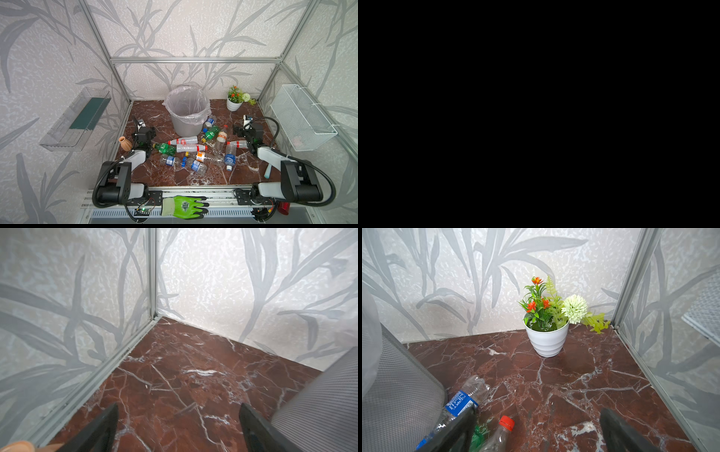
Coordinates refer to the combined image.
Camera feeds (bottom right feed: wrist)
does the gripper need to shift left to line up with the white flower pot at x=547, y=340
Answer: nope
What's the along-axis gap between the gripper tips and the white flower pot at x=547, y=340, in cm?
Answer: Approx. 22.8 centimetres.
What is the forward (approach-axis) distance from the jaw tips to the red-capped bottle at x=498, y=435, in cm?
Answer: Approx. 7.7 centimetres.
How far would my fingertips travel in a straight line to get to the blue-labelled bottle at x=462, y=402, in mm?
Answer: 253 millimetres in a straight line.
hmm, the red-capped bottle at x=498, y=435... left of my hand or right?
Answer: From what I can see, left.
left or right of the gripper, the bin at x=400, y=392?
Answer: Left, I think.
